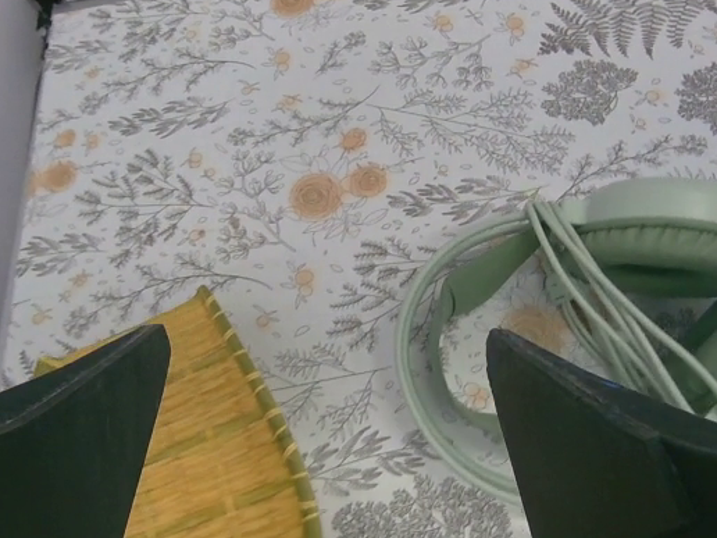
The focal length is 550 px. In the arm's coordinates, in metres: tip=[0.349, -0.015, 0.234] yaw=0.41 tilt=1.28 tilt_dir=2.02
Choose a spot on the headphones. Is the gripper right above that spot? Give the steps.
Headphones: pixel (655, 248)
Going straight down, the gripper lands at: (371, 431)
Offset right in the image ≈ 0.151 m
Offset up in the image ≈ 0.077 m
Image right, in the arm's axes = (cos(yaw), sin(yaw)) = (cos(0.41), sin(0.41)) = (0.917, 0.399)
Image up, in the arm's axes = (-sin(yaw), cos(yaw)) = (-0.399, 0.917)
Move = offset right × image right + offset up × image up = 0.151 × (0.917, 0.399) + 0.077 × (-0.399, 0.917) = (0.108, 0.131) m
New position = tip + move = (0.349, -0.015) + (0.108, 0.131) = (0.457, 0.116) m
Length of the move = √(0.108² + 0.131²) = 0.170 m
Lined up (within 0.02 m)? 0.170 ≥ 0.02, so no
